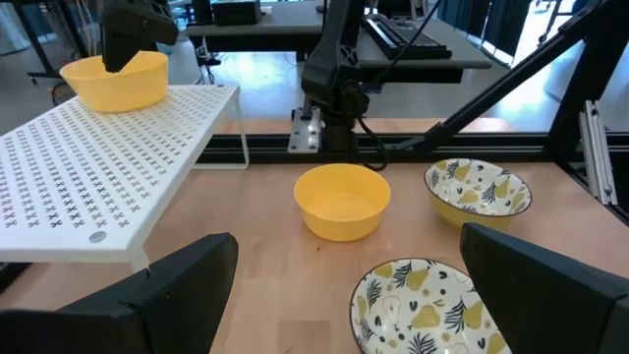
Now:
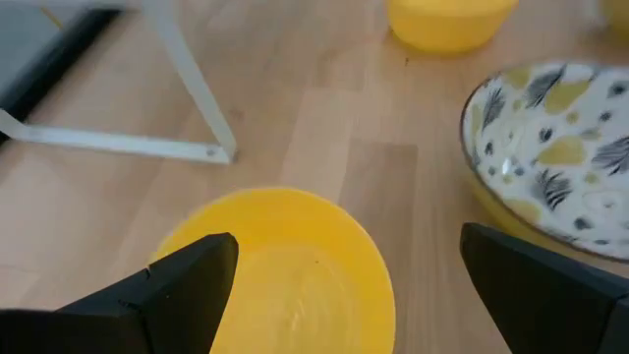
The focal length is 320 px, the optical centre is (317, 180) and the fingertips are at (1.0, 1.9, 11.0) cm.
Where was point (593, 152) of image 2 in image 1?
[443, 316]
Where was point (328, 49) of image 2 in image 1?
[258, 242]
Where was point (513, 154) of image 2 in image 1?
[395, 323]
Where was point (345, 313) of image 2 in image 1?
out of view
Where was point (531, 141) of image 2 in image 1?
[405, 310]
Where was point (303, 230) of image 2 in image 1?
out of view
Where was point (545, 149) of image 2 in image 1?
[416, 316]
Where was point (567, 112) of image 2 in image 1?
[422, 288]
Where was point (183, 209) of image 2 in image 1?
out of view
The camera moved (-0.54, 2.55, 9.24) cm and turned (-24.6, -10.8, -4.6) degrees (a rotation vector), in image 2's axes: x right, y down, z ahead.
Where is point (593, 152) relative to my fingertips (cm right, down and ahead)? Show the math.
Match in image 1: (443, 316)
Lens distortion: small
Corrected for the turn = (443, 316) rotated by (24.6, 10.8, 4.6) degrees = (498, 188)
Parallax in x = 498 - 593 = -95 px
Pixels from centre = 498 - 317 = 181 px
Depth = (focal length * move right - pixels from centre * move ahead) / parallax = (320 * (-0.54) - 181 * 9.24) / (-95) = (-172.8 - 1672.44) / (-95) = -1845.24 / (-95) = 19.4 cm
Right of the camera ~ 17.0 cm
Down from the camera ~ -1.7 cm
Offset = (right, down, depth) - fingertips = (17.0, -1.7, 19.4) - (1.0, 1.9, 11.0) = (16.0, -3.6, 8.4) cm
Between the fingers? no
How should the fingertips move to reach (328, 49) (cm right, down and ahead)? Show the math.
Match in image 1: (258, 242)
Lens distortion: small
Corrected for the turn = (258, 242) rotated by (24.6, 10.8, 4.6) degrees = (320, 100)
Parallax in y = 100 - 49 = 51 px
Pixels from centre = 100 - 180 = -80 px
Depth = (focal length * move down - pixels from centre * move ahead) / parallax = (320 * 2.55 - (-80) * 9.24) / 51 = (816 - (-739.2)) / 51 = 1555.2 / 51 = 30.5 cm
Right of the camera = (x - centre x) * depth / focal length = (328 - 317) * 30.5 / 320 = 1.0 cm
Down from the camera = (y - centre y) * depth / focal length = (49 - 180) * 30.5 / 320 = -12.5 cm
Offset = (right, down, depth) - fingertips = (1.0, -12.5, 30.5) - (1.0, 1.9, 11.0) = (0.0, -14.4, 19.5) cm
Between the fingers? no
